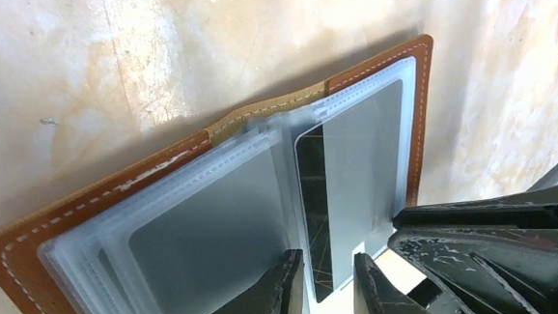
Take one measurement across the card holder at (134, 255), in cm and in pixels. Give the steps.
Actual size ≈ 15.5 cm
Edges: (19, 306), (421, 146)
Size in pixels = sqrt((421 - 19)^2 + (306 - 146)^2) = 433 px
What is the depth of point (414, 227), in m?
0.19
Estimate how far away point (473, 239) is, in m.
0.17
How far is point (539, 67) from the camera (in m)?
0.27
